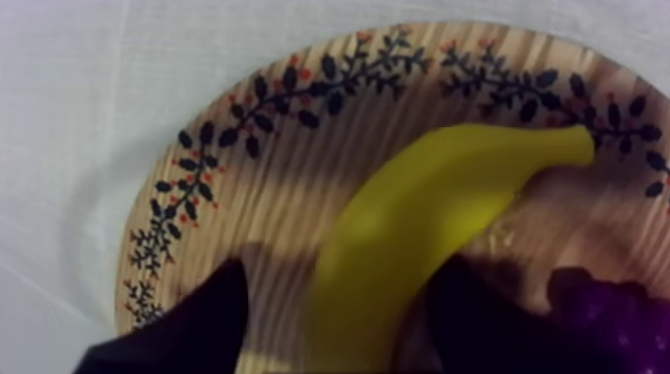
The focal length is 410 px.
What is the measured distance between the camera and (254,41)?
14.7 cm

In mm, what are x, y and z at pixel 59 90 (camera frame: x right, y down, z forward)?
(-144, -51, 173)

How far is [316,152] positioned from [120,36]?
0.362 ft

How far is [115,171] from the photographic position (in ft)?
0.56

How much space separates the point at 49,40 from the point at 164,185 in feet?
0.38

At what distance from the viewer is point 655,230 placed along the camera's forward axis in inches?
4.60

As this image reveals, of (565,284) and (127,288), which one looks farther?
(127,288)

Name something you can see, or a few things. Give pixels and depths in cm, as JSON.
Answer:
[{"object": "banana", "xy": [421, 219], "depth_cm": 11.6}]

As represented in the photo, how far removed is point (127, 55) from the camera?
16.1 cm

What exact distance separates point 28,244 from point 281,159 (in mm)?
182

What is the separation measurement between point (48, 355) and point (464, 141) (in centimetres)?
28.9

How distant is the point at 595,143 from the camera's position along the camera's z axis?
119mm

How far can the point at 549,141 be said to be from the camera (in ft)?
0.37

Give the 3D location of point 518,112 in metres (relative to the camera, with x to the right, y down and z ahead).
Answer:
(0.061, -0.025, 0.124)

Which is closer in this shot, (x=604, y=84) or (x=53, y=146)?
(x=604, y=84)

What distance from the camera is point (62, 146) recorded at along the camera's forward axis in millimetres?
178

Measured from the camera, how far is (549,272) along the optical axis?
0.14 m

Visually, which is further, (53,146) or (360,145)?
(53,146)
